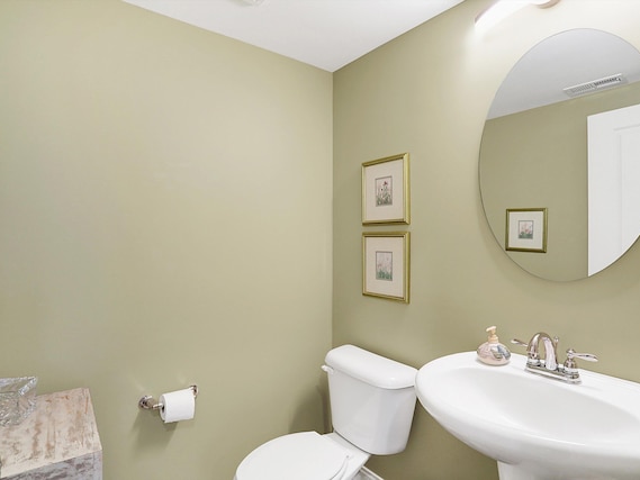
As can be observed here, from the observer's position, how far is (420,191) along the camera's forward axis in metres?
1.71

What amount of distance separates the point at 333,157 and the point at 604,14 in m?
1.34

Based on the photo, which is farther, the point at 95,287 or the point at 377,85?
the point at 377,85

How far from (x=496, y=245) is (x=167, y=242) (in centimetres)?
139

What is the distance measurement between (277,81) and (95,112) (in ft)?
3.00

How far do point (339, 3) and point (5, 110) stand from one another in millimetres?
1348

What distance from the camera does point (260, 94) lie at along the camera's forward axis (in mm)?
1920

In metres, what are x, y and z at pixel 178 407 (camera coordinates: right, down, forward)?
(-0.60, 0.71, 1.54)

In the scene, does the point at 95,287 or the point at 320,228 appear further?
the point at 320,228

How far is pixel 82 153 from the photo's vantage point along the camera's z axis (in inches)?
56.8

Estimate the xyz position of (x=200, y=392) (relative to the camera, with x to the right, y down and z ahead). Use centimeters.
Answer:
(-57, 73, 173)

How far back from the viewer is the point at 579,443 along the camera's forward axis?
800mm

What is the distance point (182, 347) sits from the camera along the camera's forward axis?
168 centimetres

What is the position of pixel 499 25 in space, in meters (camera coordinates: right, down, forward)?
(0.69, -0.83, 1.42)

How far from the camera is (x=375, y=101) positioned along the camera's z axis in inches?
75.6

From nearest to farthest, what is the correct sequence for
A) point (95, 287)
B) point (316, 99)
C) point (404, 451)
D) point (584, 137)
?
point (584, 137) < point (95, 287) < point (404, 451) < point (316, 99)

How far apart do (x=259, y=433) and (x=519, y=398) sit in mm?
1293

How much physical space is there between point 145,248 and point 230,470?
117 cm

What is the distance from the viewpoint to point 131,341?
155cm

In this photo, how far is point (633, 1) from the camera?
1.12 m

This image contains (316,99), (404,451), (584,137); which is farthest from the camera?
(316,99)

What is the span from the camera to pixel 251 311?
189cm

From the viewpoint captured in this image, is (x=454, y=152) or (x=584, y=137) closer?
(x=584, y=137)
